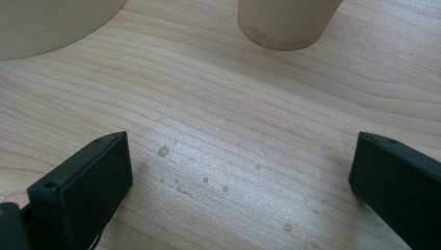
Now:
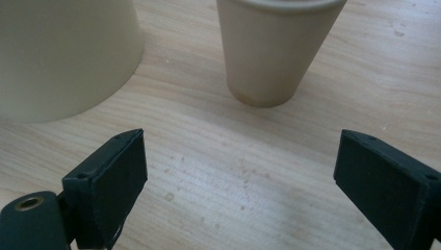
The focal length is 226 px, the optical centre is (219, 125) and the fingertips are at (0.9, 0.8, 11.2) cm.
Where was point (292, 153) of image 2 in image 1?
[320, 104]
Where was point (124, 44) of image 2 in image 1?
out of view
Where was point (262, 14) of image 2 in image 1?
out of view
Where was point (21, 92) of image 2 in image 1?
out of view
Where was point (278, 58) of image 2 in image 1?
out of view
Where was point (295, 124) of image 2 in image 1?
[323, 70]
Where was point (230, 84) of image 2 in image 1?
[241, 23]
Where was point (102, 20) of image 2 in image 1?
out of view
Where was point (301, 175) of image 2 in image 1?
[331, 129]
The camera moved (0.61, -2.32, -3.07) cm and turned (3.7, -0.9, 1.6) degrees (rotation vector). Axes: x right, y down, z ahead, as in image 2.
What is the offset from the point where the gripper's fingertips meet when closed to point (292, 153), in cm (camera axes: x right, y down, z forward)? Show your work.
Same point in image 1: (320, 104)
Lens distortion: small
Without the rotation = (320, 104) rotated by (-3.7, 0.9, -1.6) degrees = (323, 116)
Parallax in y = 116 - 153 = -37 px
Pixels from centre = 116 - 125 = -9 px
Depth = (focal length · move down - pixels from centre · move ahead) / parallax = (226 · (-2.32) - (-9) · (-3.07)) / (-37) = (-524.32 - 27.63) / (-37) = -551.95 / (-37) = 14.9 cm
Right of the camera = (x - centre x) · depth / focal length = (292 - 219) · 14.9 / 226 = 4.8 cm
Down from the camera = (y - centre y) · depth / focal length = (153 - 125) · 14.9 / 226 = 1.8 cm
From the fingertips = (right, down, depth) - fingertips = (4.8, 1.8, 14.9) - (0.9, 0.8, 11.2) = (3.9, 1.0, 3.7) cm
Would closing now pinch that exact spot? no
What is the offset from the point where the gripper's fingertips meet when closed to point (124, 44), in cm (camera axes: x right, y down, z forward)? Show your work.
Same point in image 1: out of view, so can't triangulate
Estimated depth ≈ 16.4 cm
Right of the camera = (x - centre x) · depth / focal length = (124 - 219) · 16.4 / 226 = -6.9 cm
Down from the camera = (y - centre y) · depth / focal length = (44 - 125) · 16.4 / 226 = -5.9 cm
From the fingertips = (right, down, depth) - fingertips = (-6.9, -5.9, 16.4) - (0.9, 0.8, 11.2) = (-7.8, -6.7, 5.2) cm
Would closing now pinch that exact spot? no
